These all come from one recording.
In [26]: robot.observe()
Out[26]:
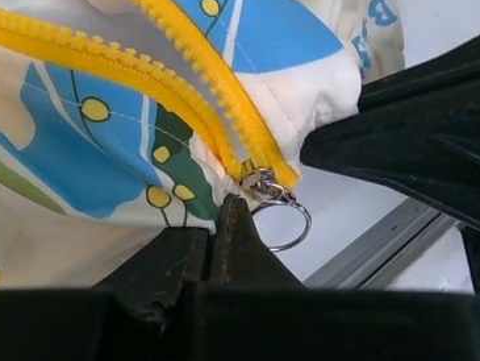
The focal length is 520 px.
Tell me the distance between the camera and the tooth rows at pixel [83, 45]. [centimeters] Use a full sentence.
From where the picture was taken, the tooth rows at pixel [83, 45] are about 12.5 cm away.
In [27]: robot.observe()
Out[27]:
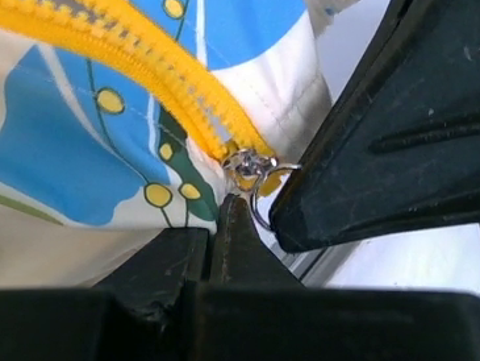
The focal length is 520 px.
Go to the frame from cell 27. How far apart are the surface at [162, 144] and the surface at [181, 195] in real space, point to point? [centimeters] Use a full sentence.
The straight-line distance between the surface at [162, 144] and the surface at [181, 195] is 1.4 cm.
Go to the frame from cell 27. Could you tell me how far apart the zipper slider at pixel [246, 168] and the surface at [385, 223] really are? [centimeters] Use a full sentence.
The vector from the zipper slider at pixel [246, 168] to the surface at [385, 223] has a length of 3.9 cm.
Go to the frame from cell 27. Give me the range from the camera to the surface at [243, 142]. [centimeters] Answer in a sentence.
The distance between the camera and the surface at [243, 142] comes out to 13.9 cm.
